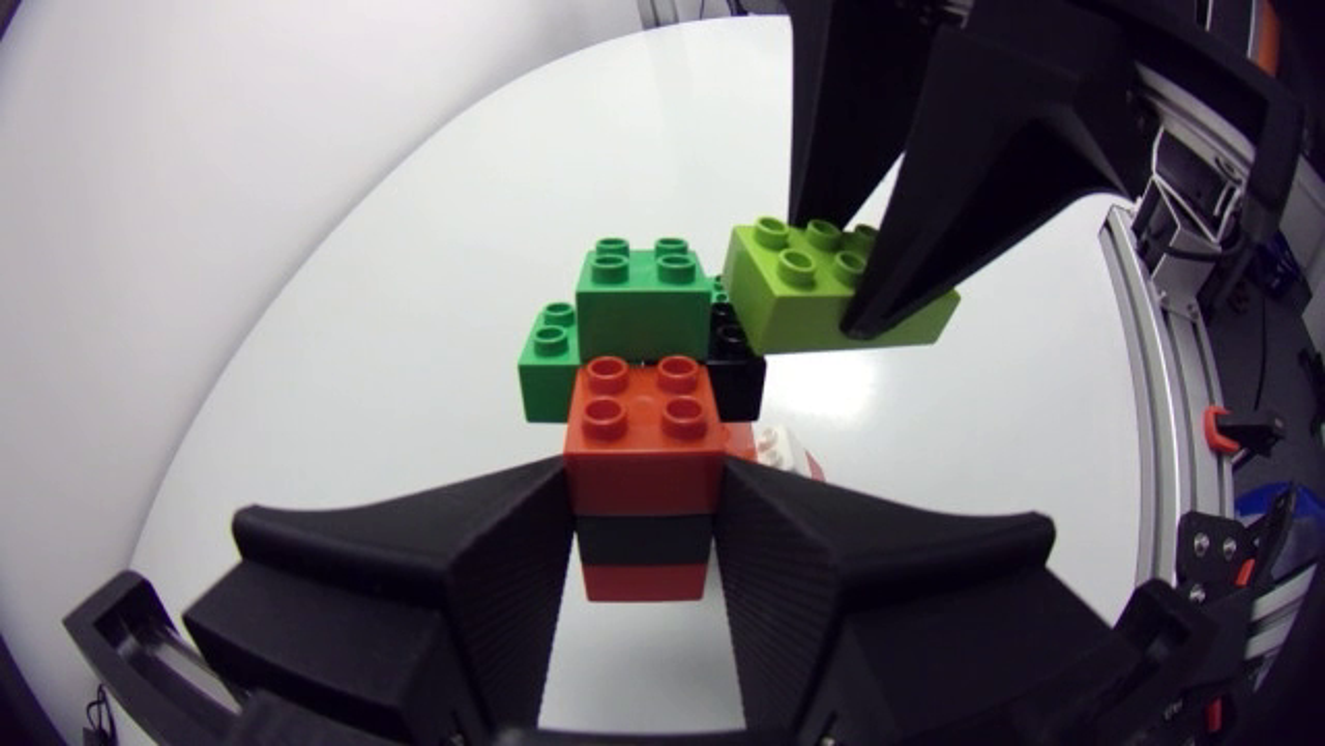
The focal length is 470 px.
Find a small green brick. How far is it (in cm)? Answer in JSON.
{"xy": [549, 359], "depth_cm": 11.3}
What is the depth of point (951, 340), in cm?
25.1
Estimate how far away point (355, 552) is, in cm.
3.9
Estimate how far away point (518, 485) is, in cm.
7.4
